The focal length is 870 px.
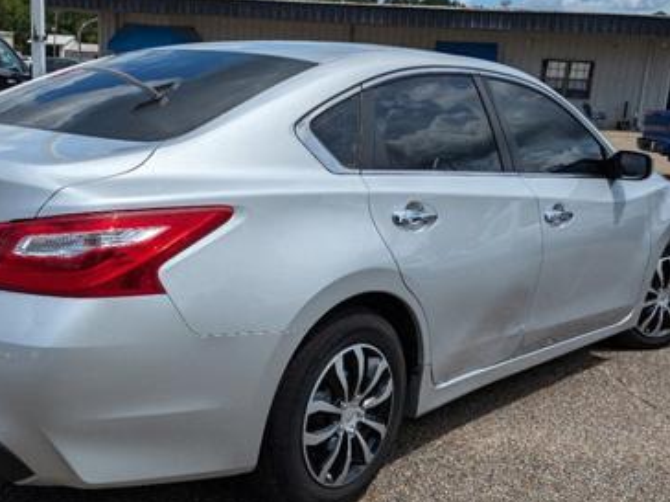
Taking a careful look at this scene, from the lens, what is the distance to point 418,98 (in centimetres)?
337

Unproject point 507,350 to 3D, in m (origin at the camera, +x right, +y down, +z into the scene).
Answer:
(0.71, 0.41, 3.70)

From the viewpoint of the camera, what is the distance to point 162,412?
2.37 metres

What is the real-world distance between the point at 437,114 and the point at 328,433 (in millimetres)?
1327

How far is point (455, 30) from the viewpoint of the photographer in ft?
100

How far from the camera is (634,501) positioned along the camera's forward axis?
333cm

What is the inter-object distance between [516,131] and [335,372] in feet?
5.06

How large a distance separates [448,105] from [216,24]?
1108 inches

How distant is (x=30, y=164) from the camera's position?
235 centimetres

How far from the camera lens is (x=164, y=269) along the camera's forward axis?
2295mm

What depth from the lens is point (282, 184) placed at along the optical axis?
8.67 feet

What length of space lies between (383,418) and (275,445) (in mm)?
541

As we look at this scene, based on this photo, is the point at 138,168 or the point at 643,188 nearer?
the point at 138,168

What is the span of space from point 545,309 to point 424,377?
87 centimetres

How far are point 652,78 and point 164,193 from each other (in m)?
32.0

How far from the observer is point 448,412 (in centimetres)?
403

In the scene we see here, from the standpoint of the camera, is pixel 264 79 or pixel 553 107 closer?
pixel 264 79

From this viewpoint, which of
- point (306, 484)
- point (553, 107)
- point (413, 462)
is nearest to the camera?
point (306, 484)

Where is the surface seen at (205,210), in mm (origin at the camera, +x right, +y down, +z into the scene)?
(-362, -113, 2415)

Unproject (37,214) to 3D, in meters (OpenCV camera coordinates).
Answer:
(-0.77, -0.10, 2.21)

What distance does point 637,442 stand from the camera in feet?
12.8

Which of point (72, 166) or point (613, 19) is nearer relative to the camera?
point (72, 166)

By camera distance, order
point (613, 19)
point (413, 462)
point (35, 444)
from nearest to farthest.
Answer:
point (35, 444), point (413, 462), point (613, 19)
